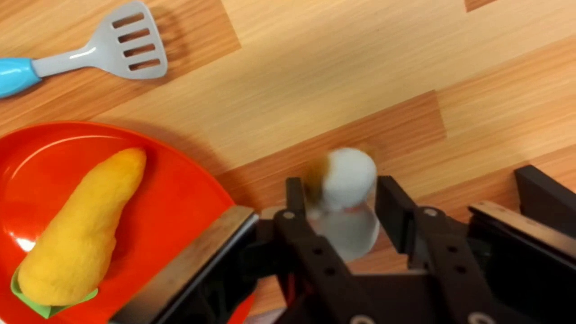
Hit the shallow red bowl at column 171, row 202 sideways toward the nearest side edge of the frame. Which way is that, left or right?
1) left
2) right
1
Turn the image a quarter turn anticlockwise: which of the white plush toy at column 349, row 177 or the yellow toy vegetable at column 79, row 234 is then nearer the right-hand edge?
1) the white plush toy
2) the yellow toy vegetable
2
Would nudging the camera rightward bring the gray slotted spatula at column 81, row 58 closer to the middle of the view?
1) no
2) yes
1
